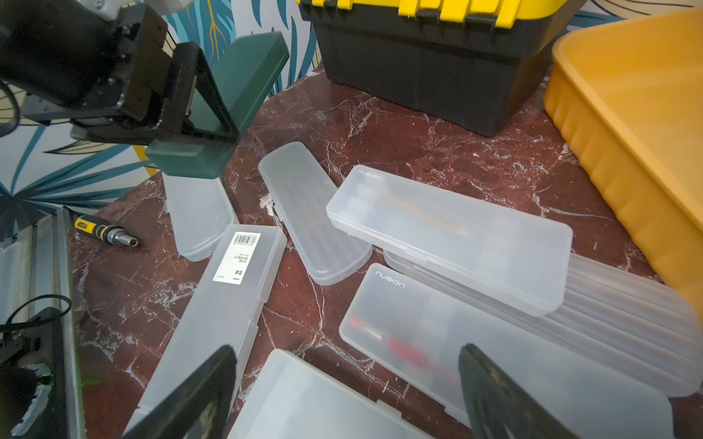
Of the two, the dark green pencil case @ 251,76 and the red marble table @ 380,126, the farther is the red marble table.
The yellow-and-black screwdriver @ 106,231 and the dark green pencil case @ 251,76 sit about 27.9 centimeters from each other.
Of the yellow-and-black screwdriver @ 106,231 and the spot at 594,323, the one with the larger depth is the yellow-and-black screwdriver @ 106,231.
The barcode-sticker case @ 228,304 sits 23.3 centimeters from the camera.
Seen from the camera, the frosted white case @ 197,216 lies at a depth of 32.1 centimeters.
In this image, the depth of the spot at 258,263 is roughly 25.3 centimeters.
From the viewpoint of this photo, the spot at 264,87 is 27.1 centimeters away.
